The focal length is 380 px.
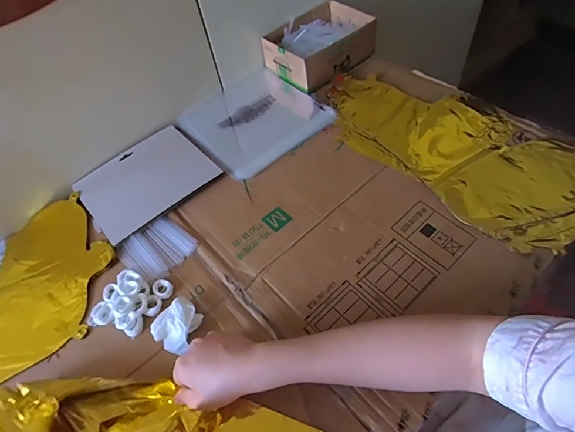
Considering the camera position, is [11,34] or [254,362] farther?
[11,34]

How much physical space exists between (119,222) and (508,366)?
0.514 meters

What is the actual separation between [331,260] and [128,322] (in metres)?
0.266

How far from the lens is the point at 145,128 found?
68.6 cm

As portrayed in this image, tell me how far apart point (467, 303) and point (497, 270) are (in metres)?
0.063

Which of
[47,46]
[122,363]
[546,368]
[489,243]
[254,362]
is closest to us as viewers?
[546,368]

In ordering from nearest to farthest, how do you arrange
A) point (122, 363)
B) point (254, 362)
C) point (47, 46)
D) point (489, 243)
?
1. point (254, 362)
2. point (122, 363)
3. point (489, 243)
4. point (47, 46)

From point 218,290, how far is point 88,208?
0.854 ft

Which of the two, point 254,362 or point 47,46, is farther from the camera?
point 47,46

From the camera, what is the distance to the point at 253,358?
0.367 metres

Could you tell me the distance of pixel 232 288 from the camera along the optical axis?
19.56 inches

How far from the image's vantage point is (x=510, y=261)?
0.486 m

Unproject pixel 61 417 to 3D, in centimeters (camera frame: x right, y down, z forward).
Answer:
(-24.2, 21.6, 40.9)

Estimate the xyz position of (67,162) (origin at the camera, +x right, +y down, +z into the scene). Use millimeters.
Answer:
(-375, -92, 652)

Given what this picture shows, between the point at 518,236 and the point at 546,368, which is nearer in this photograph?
the point at 546,368

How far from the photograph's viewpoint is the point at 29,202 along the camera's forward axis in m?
0.623

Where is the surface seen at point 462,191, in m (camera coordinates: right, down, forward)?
(0.253, -0.035, 0.554)

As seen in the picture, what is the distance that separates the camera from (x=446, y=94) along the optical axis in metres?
0.722

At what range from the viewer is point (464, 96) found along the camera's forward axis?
67.2cm

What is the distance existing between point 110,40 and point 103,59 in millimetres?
32

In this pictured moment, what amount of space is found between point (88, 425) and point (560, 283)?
1047 millimetres

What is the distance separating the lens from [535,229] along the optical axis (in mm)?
515

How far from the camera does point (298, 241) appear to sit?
0.523 metres
